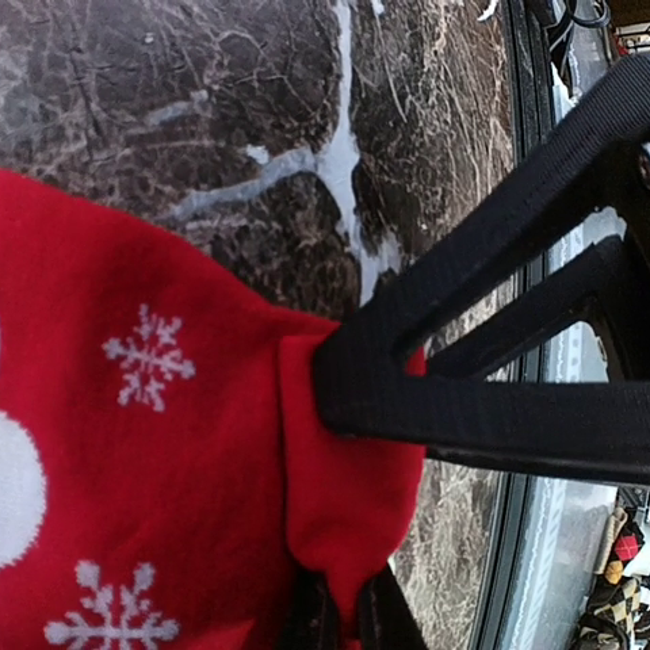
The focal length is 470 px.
Query: Before grasping the red snowflake sock at pixel (133,474), what lateral and vertical alignment move is needed (mm)? Use signs: + is right and down.
Result: -32, -42
Query: What's the depth of the red snowflake sock at pixel (133,474) in this frame (mm)?
Result: 62
